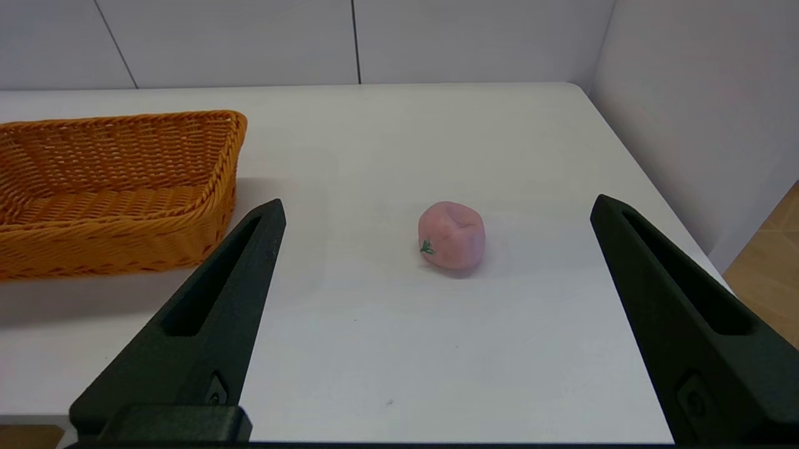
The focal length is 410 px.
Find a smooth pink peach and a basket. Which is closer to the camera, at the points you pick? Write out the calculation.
Smooth pink peach: at (450, 222), depth ≈ 35.9 cm
Basket: at (117, 183), depth ≈ 47.3 cm
Depths: 35.9 < 47.3
Answer: smooth pink peach
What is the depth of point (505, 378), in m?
0.30
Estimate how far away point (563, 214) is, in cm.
42.7
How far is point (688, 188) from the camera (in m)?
0.44
